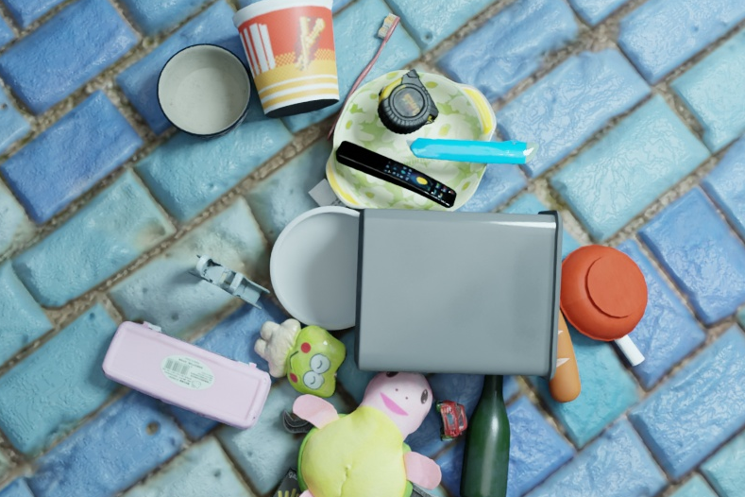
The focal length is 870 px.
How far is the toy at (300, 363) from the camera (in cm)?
104.8
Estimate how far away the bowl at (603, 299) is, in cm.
105.5
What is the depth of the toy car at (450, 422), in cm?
102.5
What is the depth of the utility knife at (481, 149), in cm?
103.7
